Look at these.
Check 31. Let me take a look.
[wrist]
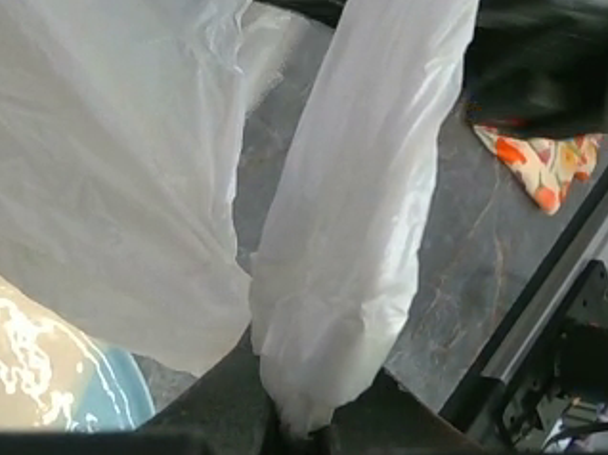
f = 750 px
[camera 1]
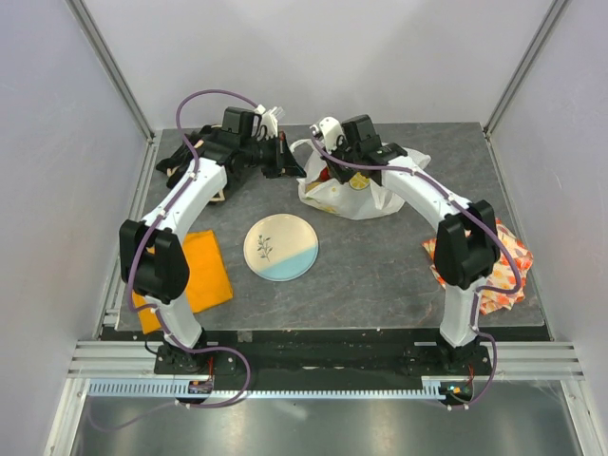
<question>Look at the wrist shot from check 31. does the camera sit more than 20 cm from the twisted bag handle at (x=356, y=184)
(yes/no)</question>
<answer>No.</answer>
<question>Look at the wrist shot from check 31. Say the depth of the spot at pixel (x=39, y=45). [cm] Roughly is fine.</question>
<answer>Roughly 17 cm.</answer>
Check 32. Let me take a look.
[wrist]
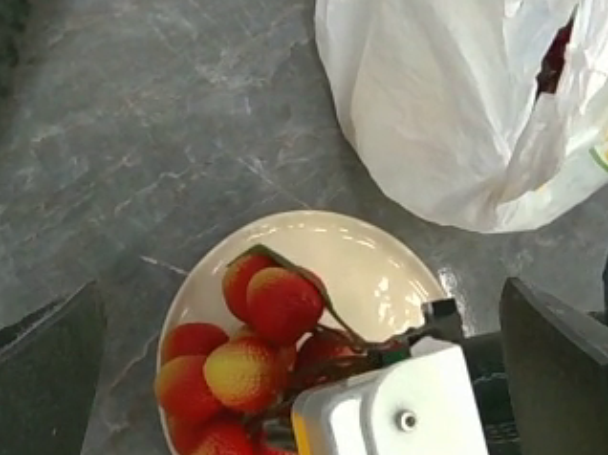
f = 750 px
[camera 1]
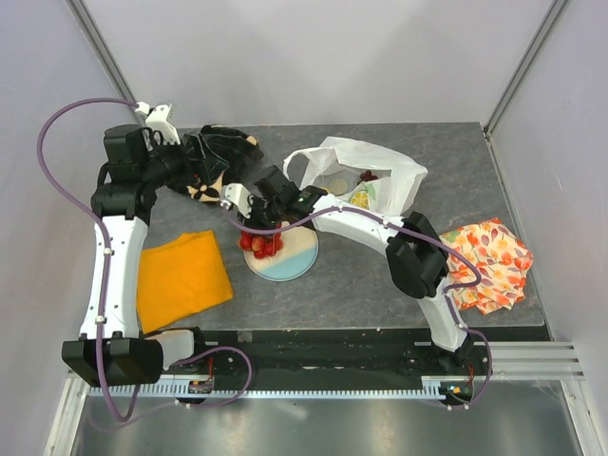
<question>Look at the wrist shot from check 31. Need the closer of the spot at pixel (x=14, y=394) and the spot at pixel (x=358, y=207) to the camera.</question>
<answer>The spot at pixel (x=358, y=207).</answer>
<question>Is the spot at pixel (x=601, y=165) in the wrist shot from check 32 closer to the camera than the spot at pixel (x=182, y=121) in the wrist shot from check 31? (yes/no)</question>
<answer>No.</answer>
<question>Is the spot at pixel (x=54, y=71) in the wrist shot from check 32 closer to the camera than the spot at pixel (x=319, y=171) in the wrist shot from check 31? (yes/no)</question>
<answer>No.</answer>
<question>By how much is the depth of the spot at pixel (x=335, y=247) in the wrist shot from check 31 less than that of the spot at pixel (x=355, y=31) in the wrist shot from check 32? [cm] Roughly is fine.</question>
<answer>39 cm.</answer>
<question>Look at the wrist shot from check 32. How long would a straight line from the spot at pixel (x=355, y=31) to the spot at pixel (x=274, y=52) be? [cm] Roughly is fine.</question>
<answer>Roughly 7 cm.</answer>
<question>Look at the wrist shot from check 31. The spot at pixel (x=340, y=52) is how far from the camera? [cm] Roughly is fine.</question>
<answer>Roughly 9 cm.</answer>
